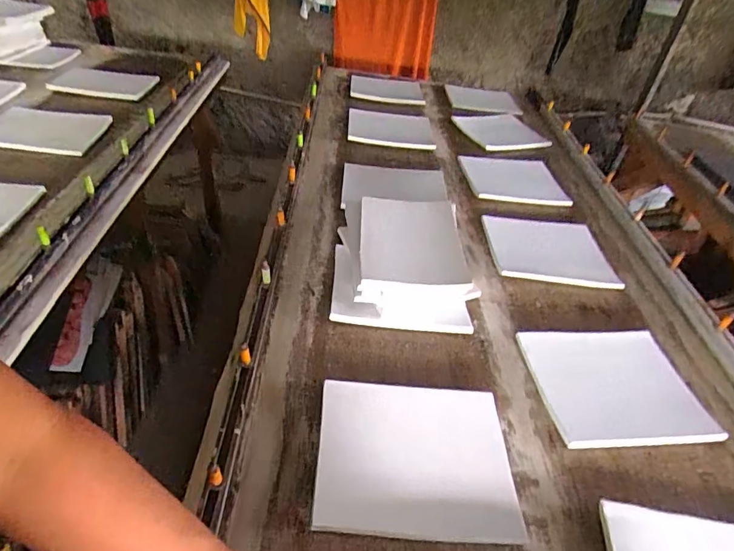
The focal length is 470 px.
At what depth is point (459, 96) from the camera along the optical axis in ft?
5.292

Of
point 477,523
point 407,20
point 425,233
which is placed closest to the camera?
point 477,523

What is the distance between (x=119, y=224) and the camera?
4.346 ft

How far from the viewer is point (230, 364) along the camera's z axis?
0.715 metres

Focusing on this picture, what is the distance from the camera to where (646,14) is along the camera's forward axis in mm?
1810

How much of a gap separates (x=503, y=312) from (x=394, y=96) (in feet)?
3.022

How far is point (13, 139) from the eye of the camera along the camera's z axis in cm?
110.0

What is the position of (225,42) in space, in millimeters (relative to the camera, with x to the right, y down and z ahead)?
(-598, -984, 1986)

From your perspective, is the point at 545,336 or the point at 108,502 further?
the point at 545,336

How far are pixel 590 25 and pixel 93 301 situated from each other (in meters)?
2.102

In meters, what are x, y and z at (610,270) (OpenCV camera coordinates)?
(0.514, -0.010, 0.990)

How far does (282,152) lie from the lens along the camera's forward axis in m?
2.660

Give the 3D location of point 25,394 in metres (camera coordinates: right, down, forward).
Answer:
(-0.253, 0.088, 0.347)

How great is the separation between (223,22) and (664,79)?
1.947 metres

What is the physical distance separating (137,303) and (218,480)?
3.219 feet

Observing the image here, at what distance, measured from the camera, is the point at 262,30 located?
77.22 inches

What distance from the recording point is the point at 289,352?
2.575ft

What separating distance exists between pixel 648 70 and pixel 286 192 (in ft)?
6.250

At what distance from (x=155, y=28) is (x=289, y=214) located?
4.699ft

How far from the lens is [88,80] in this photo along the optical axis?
1311mm

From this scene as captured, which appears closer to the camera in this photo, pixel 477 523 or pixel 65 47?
pixel 477 523

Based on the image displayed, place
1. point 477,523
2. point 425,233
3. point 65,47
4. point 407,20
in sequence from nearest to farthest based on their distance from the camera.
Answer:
point 477,523
point 425,233
point 65,47
point 407,20

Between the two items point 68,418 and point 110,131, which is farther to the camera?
point 110,131
